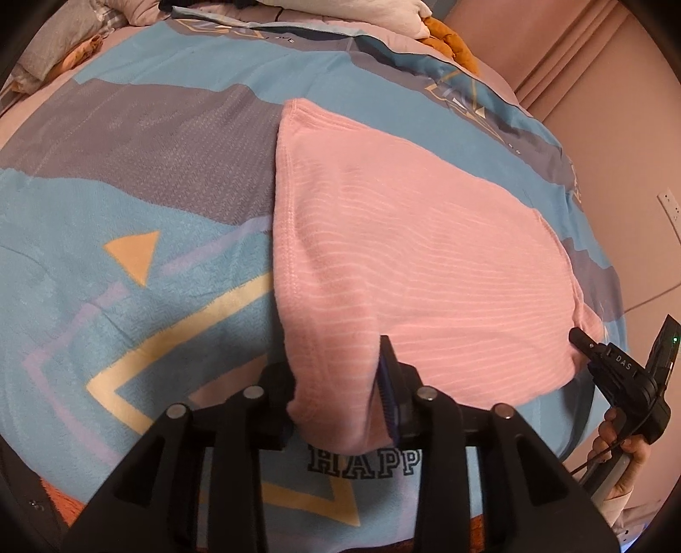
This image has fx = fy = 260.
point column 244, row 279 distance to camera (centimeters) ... 12.5
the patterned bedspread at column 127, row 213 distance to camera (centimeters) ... 11.1
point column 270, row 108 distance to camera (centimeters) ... 20.6
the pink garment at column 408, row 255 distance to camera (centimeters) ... 15.8
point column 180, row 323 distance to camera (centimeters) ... 10.3
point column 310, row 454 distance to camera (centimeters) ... 9.6
